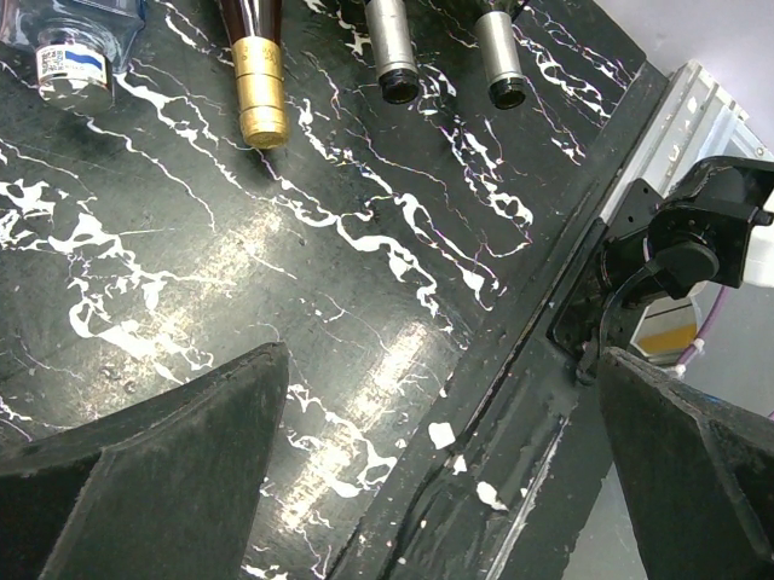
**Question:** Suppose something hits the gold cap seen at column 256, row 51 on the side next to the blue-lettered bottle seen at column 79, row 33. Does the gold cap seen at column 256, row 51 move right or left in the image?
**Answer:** right

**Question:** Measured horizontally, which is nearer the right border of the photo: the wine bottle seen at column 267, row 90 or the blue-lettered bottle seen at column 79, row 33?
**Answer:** the wine bottle

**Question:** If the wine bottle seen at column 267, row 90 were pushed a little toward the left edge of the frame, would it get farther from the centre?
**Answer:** yes

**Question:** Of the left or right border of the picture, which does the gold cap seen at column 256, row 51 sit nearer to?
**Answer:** left

